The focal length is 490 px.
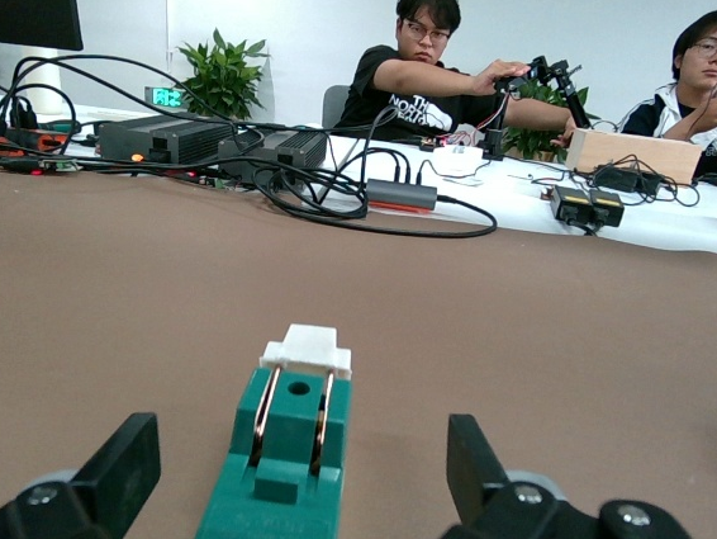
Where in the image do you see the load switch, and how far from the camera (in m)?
(279, 459), 0.179 m

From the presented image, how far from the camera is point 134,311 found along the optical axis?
1.070 feet

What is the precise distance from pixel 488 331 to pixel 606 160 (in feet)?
3.11

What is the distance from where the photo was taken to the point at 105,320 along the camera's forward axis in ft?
1.02

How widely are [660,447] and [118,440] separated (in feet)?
0.87

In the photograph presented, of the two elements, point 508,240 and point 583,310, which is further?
point 508,240

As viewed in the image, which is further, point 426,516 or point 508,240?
point 508,240

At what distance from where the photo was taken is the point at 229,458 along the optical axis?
0.581 ft

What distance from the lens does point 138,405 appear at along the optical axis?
0.799ft

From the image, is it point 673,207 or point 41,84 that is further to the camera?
point 673,207

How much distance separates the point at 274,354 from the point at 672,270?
0.49 meters

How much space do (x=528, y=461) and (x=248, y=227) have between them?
1.172ft

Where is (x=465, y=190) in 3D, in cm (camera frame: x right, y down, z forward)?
(18.2, -13.4, 83.9)

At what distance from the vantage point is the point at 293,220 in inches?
21.51

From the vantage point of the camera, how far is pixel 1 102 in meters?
0.68

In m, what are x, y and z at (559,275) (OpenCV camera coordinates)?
(0.195, 0.006, 0.482)

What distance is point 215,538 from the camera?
0.489ft

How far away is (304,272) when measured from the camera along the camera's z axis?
1.379ft
